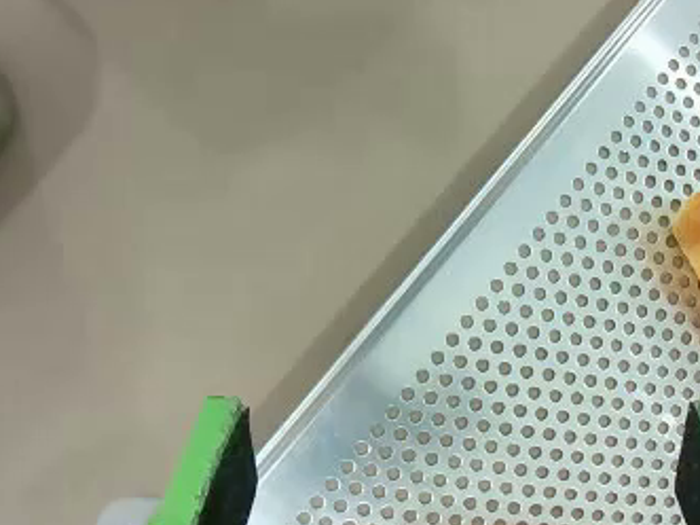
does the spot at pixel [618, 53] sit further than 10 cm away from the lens Yes
